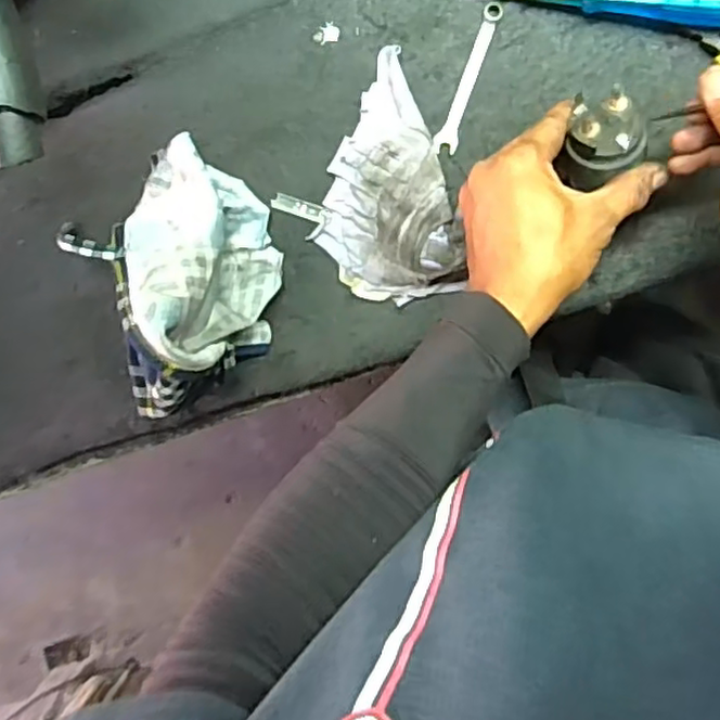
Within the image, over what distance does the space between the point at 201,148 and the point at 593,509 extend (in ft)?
1.21

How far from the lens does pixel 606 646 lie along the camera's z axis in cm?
29.4

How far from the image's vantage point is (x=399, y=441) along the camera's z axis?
0.40 m

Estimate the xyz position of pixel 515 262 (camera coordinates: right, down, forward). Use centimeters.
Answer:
(9.0, -6.0, 39.7)

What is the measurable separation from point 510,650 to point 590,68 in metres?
0.37

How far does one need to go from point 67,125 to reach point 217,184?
13.8 centimetres

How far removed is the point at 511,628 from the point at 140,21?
0.47 metres

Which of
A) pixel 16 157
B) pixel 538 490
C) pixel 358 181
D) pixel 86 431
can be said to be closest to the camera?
pixel 16 157

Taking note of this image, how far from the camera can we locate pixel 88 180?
553 mm

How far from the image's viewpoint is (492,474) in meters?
0.38

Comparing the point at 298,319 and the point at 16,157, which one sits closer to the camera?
the point at 16,157

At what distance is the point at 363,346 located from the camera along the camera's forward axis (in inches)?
21.87

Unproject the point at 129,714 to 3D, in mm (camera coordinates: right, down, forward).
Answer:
(-91, 132, 325)

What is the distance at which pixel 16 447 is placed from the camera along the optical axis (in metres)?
0.64

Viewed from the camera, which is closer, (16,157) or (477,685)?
(477,685)

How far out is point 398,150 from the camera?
47.7cm

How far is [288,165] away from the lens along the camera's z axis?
0.52 m

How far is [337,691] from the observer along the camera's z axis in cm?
29.4

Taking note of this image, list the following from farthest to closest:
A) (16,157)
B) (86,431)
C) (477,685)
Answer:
(86,431) → (16,157) → (477,685)

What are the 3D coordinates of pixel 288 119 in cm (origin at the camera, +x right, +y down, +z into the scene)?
(-5.5, -18.7, 51.0)

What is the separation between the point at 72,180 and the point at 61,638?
138.5 centimetres

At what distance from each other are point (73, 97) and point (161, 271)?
7.94 inches

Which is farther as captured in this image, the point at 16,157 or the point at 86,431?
the point at 86,431
